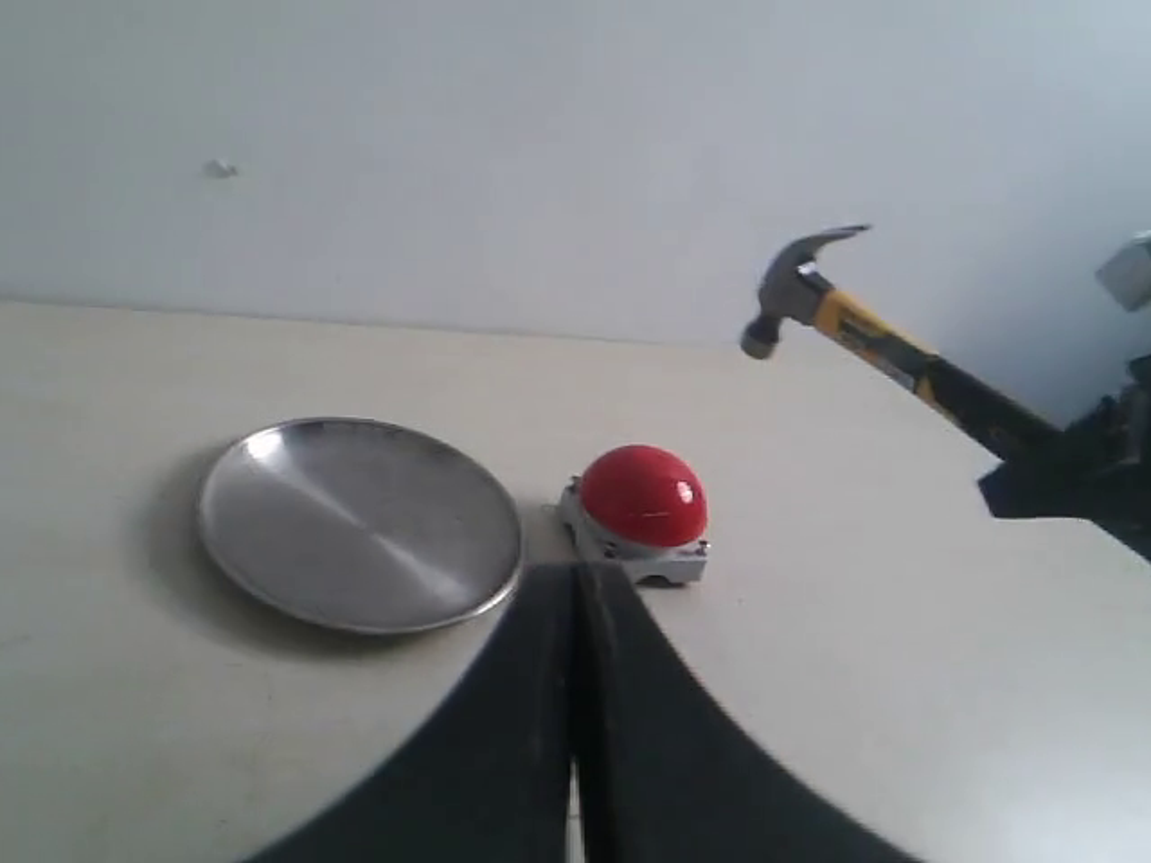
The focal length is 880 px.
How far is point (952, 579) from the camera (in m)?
0.720
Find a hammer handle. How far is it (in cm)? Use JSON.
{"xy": [990, 418], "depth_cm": 35.1}
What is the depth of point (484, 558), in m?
0.551
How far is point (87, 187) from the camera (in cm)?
62.8
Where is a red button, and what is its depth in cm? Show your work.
Position in the image: (641, 493)
Edges: (581, 496), (704, 496)
Span in pixels = 704 - 581 = 123 px
Physical span ≈ 8.2 cm
Depth = focal length × physical span / span in pixels = 880 × 8.2 / 123 = 58.7 cm
